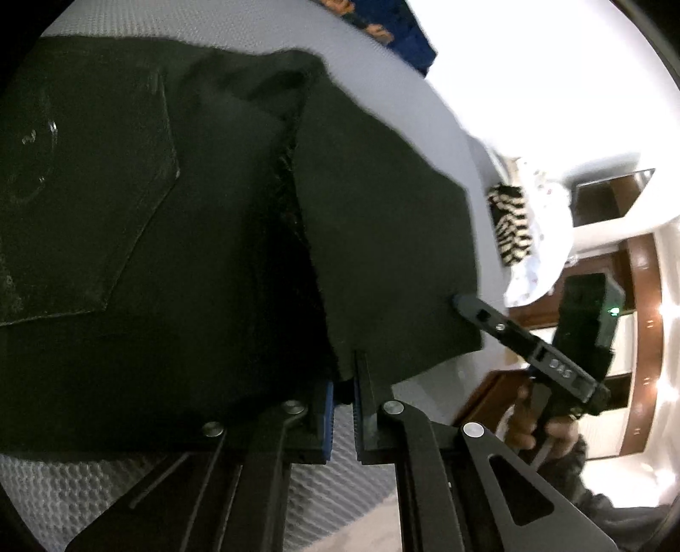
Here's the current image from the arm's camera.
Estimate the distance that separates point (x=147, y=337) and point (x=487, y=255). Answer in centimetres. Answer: About 47.7 cm.
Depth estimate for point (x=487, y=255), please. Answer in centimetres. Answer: About 41.2 cm.
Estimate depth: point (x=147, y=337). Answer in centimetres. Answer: About 7.8 cm.
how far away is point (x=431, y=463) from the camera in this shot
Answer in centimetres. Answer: About 5.0 cm.
